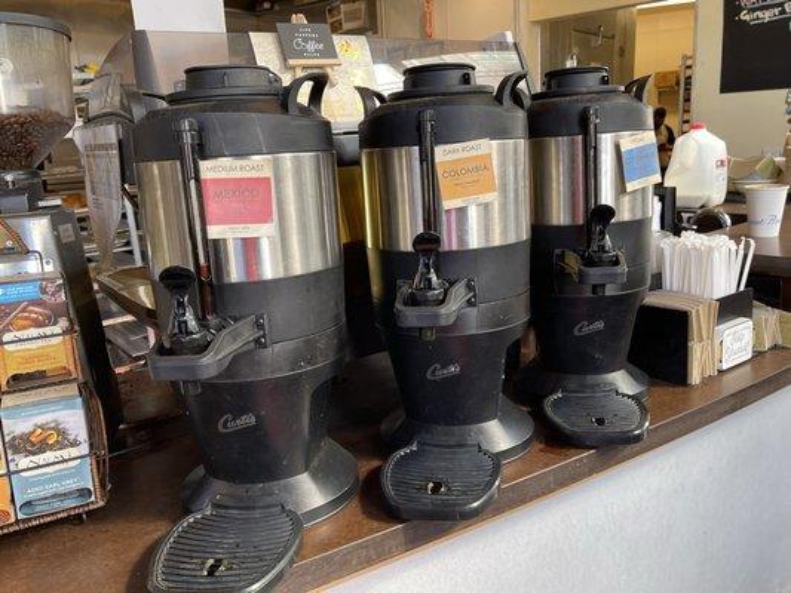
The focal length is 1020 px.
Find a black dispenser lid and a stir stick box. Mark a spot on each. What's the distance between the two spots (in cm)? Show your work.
Black dispenser lid: at (238, 114), depth ~ 109.9 cm
Stir stick box: at (683, 334), depth ~ 152.3 cm
Difference across the image ~ 65.0 cm
Depth difference = 152.3 - 109.9 = 42.4 cm
Straight-line distance = sqrt(difference across the image**2 + depth difference**2) = sqrt(65.0**2 + 42.4**2) = 77.6 cm
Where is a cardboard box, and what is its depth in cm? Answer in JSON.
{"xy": [52, 488], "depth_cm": 119.6}
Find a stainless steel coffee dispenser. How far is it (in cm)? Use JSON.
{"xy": [448, 282], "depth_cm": 123.2}
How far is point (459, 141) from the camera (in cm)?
120.1
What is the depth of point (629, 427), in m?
1.338
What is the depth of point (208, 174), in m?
1.093
